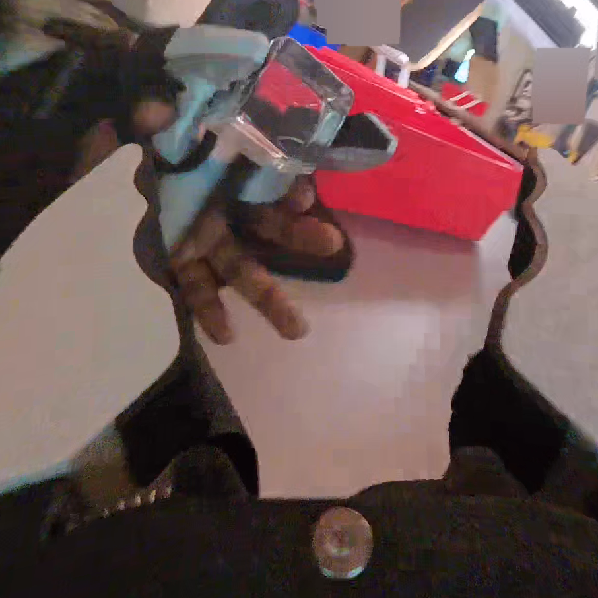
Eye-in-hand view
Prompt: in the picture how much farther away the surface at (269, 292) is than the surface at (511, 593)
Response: approx. 18.8 centimetres

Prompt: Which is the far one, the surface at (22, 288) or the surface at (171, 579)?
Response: the surface at (22, 288)

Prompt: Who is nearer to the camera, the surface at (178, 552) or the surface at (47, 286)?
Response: the surface at (178, 552)

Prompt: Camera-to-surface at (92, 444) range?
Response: approx. 6.9 centimetres

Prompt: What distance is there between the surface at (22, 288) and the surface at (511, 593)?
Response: approx. 7.6 centimetres

